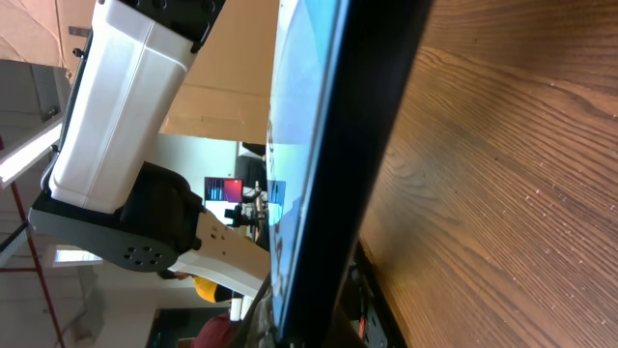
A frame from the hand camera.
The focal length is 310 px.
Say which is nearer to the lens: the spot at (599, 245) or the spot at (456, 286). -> The spot at (599, 245) is nearer the lens.
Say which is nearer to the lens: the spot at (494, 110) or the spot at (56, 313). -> The spot at (494, 110) is nearer the lens.
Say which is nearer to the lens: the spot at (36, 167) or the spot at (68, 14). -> The spot at (68, 14) is nearer the lens.
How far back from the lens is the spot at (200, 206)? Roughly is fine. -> I'd say 0.35 m.
